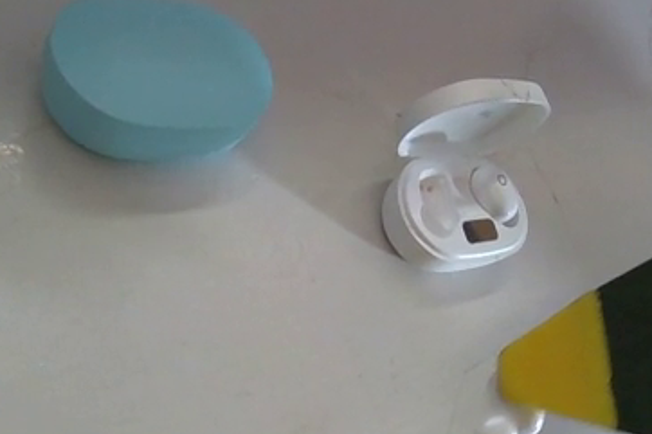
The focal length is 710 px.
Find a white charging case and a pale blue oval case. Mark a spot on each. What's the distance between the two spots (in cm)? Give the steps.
White charging case: at (440, 231), depth ~ 23.7 cm
Pale blue oval case: at (152, 78), depth ~ 18.2 cm
Offset across the image ~ 8.2 cm
Depth offset = 23.7 - 18.2 = 5.5 cm
Straight-line distance = sqrt(offset across the image**2 + depth offset**2) = sqrt(8.2**2 + 5.5**2) = 9.9 cm
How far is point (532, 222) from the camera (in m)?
0.295
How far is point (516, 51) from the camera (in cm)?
32.8
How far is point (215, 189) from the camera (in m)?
0.211
